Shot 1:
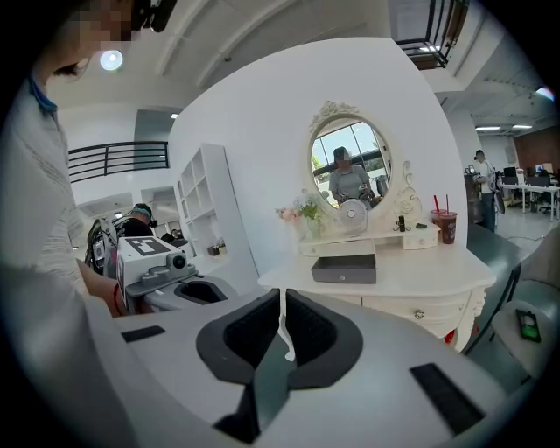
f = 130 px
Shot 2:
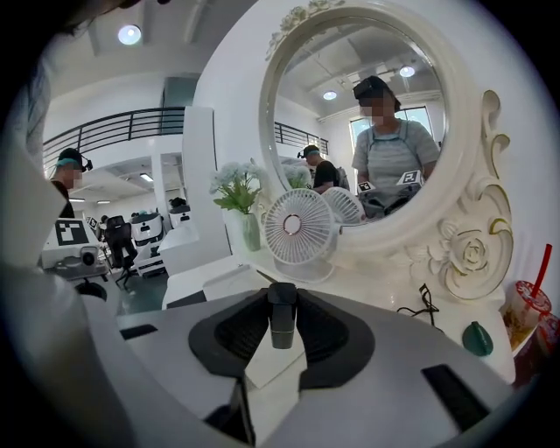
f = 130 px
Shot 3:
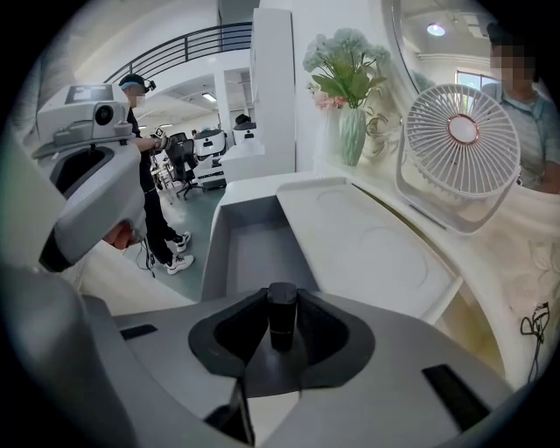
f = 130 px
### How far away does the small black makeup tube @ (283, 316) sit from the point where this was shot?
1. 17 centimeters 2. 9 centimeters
2. 9 centimeters

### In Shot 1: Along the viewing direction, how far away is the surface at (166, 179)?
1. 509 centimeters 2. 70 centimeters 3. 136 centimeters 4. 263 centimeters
4. 263 centimeters

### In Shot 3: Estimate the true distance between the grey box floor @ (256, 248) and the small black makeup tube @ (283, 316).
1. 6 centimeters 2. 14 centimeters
2. 14 centimeters

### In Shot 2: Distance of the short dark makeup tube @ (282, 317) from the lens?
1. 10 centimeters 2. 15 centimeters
1. 10 centimeters

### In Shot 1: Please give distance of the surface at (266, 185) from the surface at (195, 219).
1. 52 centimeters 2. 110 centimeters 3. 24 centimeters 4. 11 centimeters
2. 110 centimeters

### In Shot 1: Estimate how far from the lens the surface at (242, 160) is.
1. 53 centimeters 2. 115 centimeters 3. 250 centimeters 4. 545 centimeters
2. 115 centimeters

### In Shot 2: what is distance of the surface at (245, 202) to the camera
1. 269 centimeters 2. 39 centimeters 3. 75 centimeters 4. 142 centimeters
2. 39 centimeters

